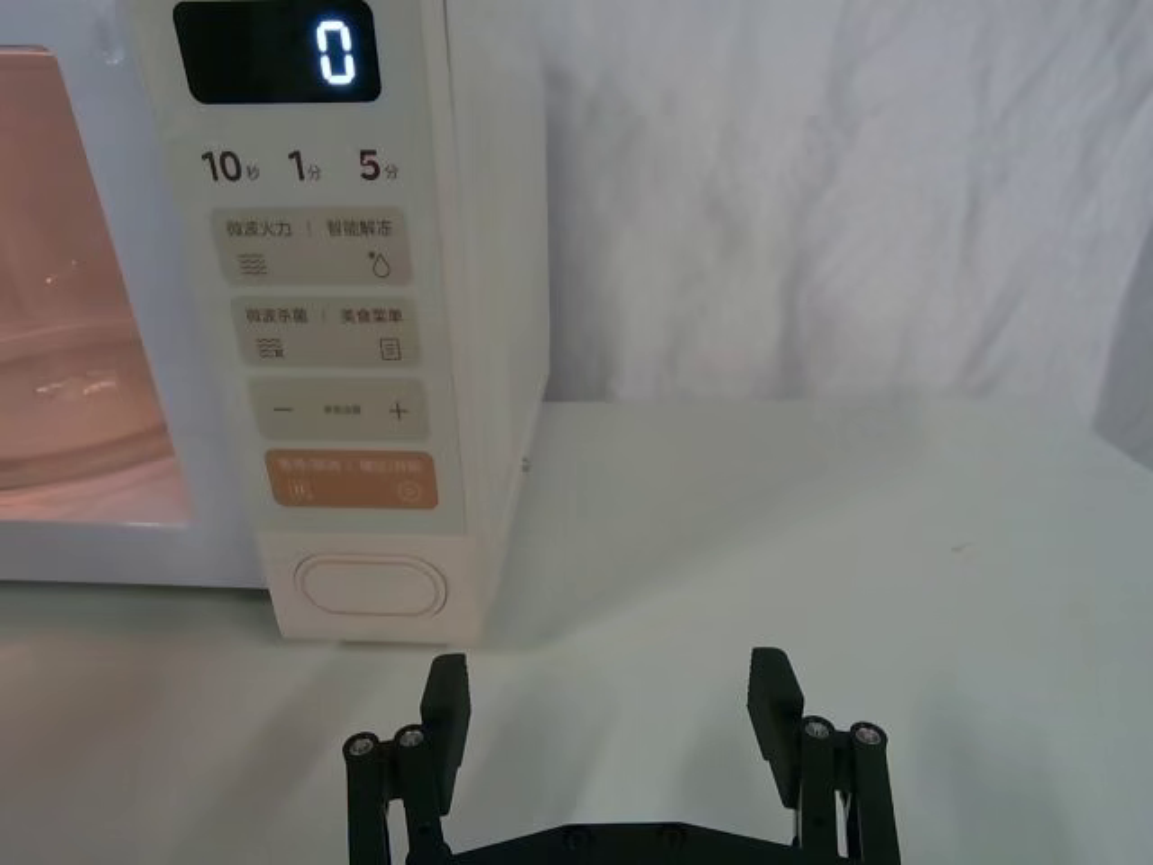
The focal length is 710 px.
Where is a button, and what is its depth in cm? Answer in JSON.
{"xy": [373, 590], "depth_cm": 26.6}
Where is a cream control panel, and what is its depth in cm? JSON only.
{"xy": [325, 341], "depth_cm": 22.1}
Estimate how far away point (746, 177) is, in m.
0.521
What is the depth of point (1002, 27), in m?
0.475
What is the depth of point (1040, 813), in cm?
22.7
